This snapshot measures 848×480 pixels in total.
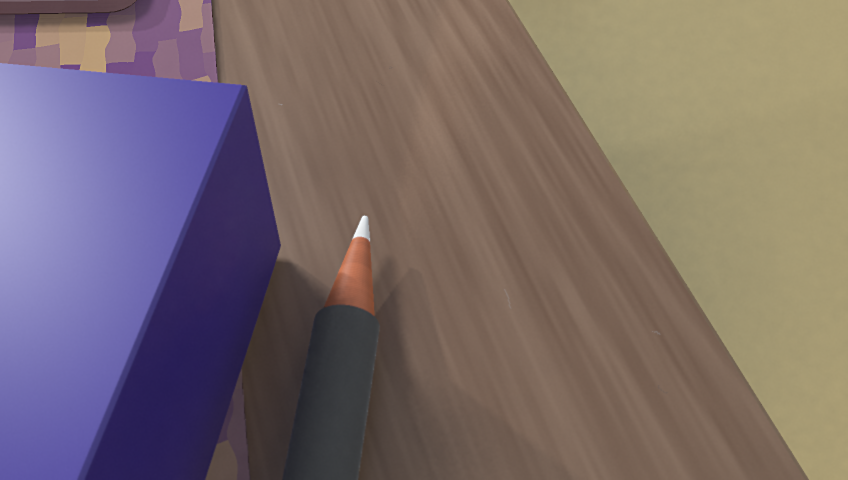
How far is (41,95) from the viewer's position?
0.211m

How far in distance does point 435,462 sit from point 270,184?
0.336 ft

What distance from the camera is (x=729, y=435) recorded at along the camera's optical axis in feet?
0.726

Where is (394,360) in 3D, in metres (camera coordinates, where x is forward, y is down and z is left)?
(0.236, 0.031, 0.008)

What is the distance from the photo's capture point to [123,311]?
0.563 ft

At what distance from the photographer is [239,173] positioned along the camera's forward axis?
0.703 ft

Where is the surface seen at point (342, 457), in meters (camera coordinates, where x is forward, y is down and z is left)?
(0.203, 0.048, 0.018)

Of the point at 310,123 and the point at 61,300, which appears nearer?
the point at 61,300

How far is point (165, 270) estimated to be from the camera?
17.8 centimetres

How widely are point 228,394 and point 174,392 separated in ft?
0.121

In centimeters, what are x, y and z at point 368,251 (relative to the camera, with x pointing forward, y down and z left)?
(24.6, 0.3, 1.5)

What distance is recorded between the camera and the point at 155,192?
19.1 centimetres

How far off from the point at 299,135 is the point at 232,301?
85 millimetres

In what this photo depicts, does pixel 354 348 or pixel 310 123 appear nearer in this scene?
pixel 354 348

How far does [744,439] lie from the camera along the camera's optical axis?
22.0cm

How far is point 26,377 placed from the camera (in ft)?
0.534

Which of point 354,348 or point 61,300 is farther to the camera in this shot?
point 354,348

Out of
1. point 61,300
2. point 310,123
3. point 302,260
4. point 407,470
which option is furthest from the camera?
point 310,123

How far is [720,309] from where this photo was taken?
1.389m

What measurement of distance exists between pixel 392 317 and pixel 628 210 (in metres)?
0.077

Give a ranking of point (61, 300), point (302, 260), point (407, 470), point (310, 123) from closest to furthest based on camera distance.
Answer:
point (61, 300) < point (407, 470) < point (302, 260) < point (310, 123)

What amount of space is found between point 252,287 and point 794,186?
4.833 ft

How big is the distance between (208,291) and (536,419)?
84 mm
